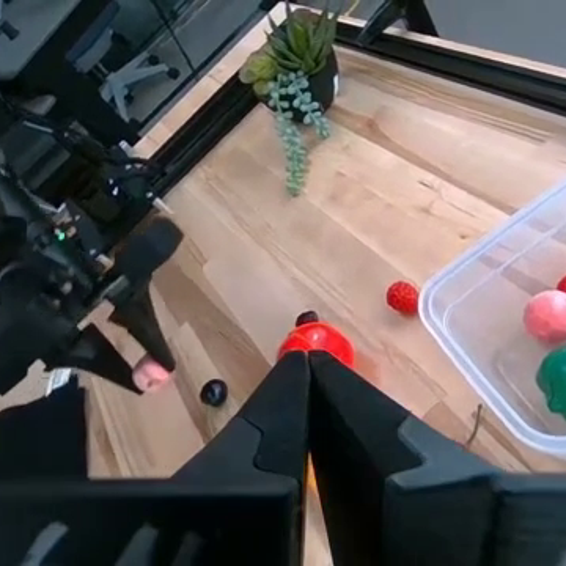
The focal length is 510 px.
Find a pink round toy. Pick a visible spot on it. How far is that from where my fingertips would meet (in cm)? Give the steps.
Where the fingertips would meet: at (312, 370), depth ≈ 10.9 cm
Pink round toy: at (555, 315), depth ≈ 31.2 cm
Forward = object depth - fingertip depth = 31.2 - 10.9 = 20.3 cm
Right of the fingertips ≈ 16.9 cm
Down from the fingertips ≈ 0.1 cm
Total distance = sqrt(forward^2 + right^2 + down^2) = sqrt(20.3^2 + 16.9^2 + 0.1^2) = 26.4 cm
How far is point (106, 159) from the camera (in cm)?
67.9
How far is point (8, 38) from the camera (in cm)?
111.7
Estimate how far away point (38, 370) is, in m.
0.650
